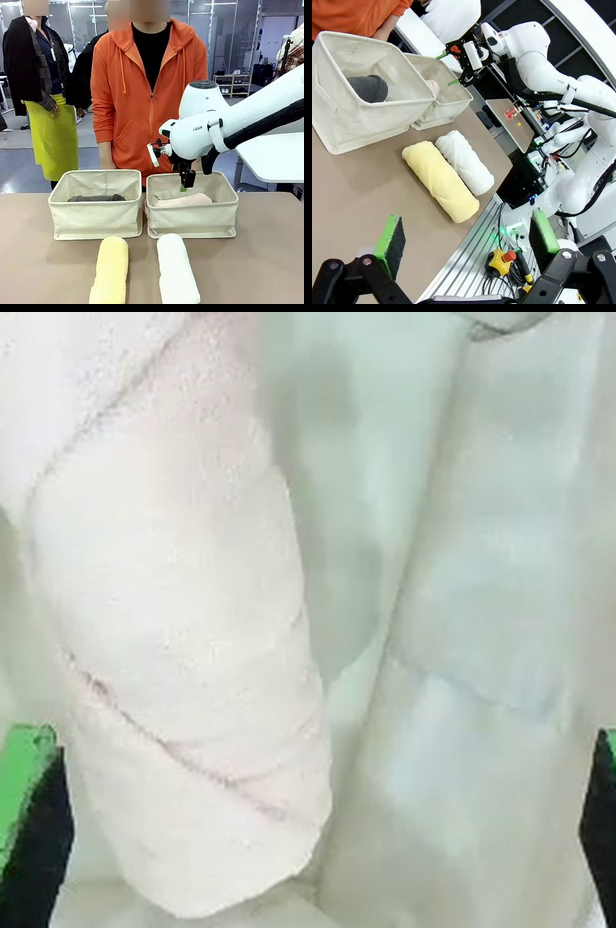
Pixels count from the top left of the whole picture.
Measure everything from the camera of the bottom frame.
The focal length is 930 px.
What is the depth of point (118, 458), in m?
0.188
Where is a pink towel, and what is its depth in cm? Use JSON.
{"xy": [126, 533], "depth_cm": 19.5}
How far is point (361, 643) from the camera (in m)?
0.323
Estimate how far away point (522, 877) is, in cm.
26.5
